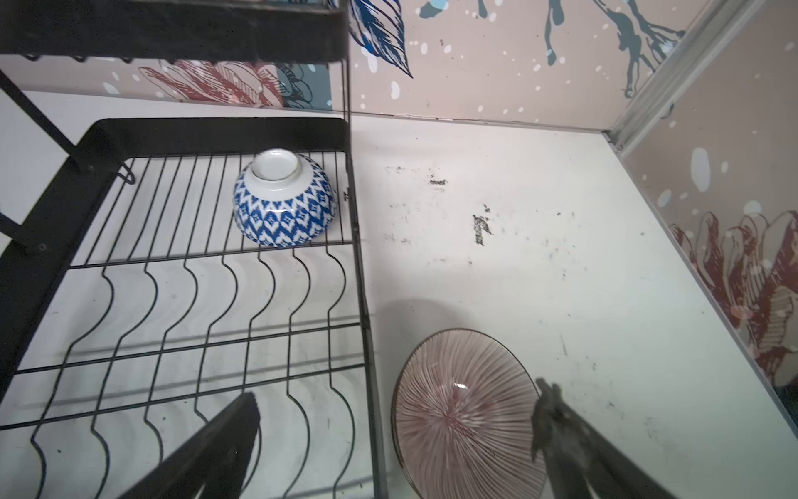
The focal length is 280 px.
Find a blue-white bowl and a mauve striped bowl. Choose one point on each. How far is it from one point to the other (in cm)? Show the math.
Blue-white bowl: pixel (284, 198), depth: about 28.2 cm
Mauve striped bowl: pixel (466, 392), depth: about 24.1 cm
Gap in the image plane: about 23.8 cm
Depth gap = 28.2 - 24.1 = 4.1 cm
Straight-line distance = sqrt(gap in the image plane^2 + depth gap^2) = sqrt(23.8^2 + 4.1^2) = 24.2 cm
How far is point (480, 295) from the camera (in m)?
0.328
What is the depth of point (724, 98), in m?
0.408
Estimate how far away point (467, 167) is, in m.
0.442
